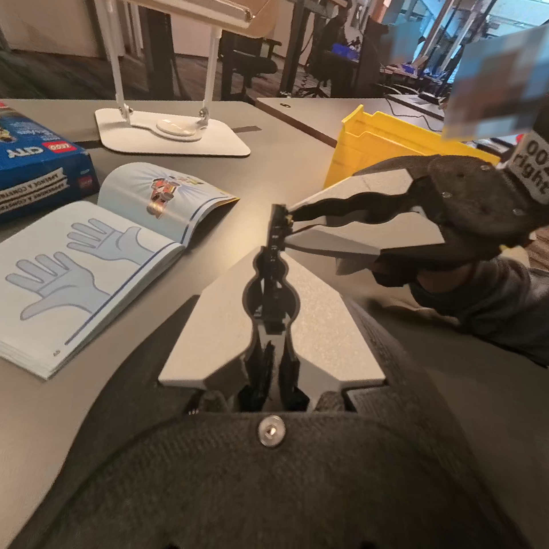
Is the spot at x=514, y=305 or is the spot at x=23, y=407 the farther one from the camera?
The spot at x=514, y=305.
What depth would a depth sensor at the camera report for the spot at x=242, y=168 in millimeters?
377mm.
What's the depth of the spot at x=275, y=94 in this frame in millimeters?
3526mm.
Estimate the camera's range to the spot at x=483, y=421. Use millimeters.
186mm.
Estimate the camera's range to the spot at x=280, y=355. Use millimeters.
182mm.
